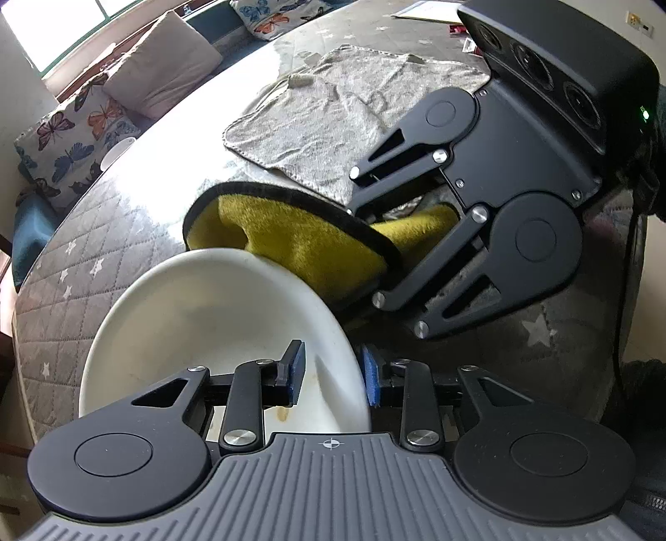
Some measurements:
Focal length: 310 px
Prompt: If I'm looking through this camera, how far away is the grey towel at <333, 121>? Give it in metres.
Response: The camera is 0.320 m from the grey towel at <333, 121>.

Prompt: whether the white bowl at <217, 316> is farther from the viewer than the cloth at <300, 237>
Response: Yes

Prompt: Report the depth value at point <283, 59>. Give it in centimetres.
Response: Around 45.4 cm.

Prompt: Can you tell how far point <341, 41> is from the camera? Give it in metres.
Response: The depth is 0.446 m.

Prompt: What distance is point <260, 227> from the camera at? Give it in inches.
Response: Roughly 6.7 in from the viewpoint.

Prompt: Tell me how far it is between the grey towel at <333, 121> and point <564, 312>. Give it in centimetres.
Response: 29.5 cm

